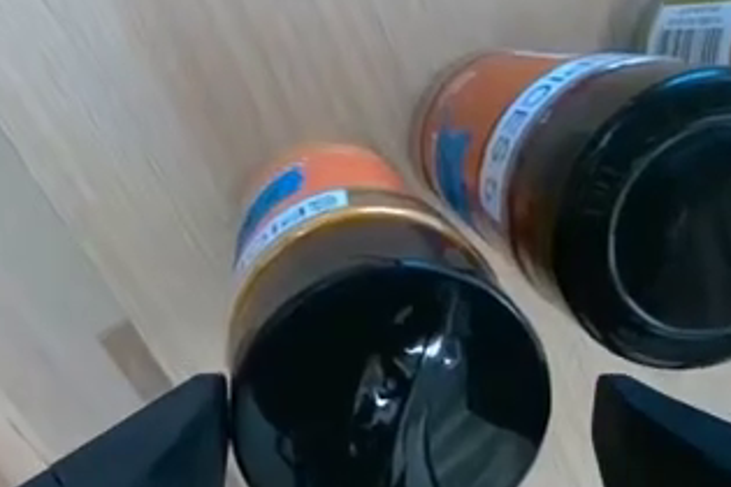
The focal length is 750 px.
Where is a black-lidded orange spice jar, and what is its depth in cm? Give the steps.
Position in the image: (384, 346)
Endpoints: (230, 349), (539, 349)
Size in the image = 539 - 230 = 309 px
Physical size ≈ 4.1 cm
Distance from the camera = focal length * physical size / size in the image = 750 * 4.1 / 309 = 10.0 cm
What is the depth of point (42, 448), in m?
0.266
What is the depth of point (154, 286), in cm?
20.8
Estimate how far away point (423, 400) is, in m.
0.098
